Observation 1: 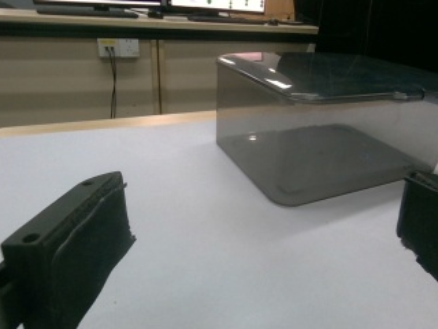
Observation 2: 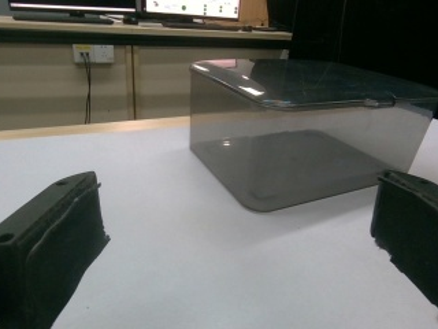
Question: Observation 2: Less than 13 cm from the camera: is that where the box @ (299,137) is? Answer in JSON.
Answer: {"estimate": false}

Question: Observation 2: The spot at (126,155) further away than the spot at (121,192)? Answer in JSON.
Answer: {"estimate": true}

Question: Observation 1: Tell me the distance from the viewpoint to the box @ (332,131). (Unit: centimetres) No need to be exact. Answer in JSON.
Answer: {"estimate_cm": 24}

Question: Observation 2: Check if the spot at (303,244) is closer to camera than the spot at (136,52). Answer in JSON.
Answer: {"estimate": true}

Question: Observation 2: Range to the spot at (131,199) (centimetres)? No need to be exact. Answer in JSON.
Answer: {"estimate_cm": 27}

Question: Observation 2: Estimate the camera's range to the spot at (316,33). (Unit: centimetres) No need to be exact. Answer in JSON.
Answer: {"estimate_cm": 139}

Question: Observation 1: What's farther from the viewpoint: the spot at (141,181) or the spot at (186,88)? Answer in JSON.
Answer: {"estimate": "spot at (186,88)"}

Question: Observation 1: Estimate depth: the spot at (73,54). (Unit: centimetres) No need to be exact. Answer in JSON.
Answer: {"estimate_cm": 128}

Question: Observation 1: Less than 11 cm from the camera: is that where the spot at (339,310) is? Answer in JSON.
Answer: {"estimate": false}

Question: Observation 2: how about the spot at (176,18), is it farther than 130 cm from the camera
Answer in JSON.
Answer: {"estimate": true}

